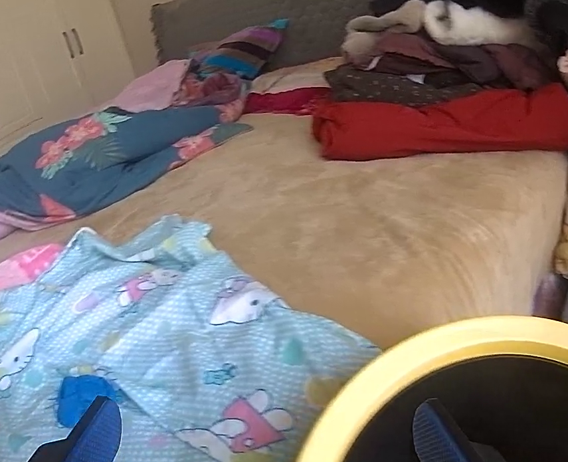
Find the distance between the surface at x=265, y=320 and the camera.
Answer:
36.0 centimeters
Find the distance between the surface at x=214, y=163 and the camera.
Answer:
95.3 centimeters
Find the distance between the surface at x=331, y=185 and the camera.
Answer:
66.2 centimeters
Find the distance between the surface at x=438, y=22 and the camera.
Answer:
72.5 centimeters
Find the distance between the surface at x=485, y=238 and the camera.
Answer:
44.7 centimeters
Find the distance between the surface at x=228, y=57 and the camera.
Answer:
153.1 centimeters
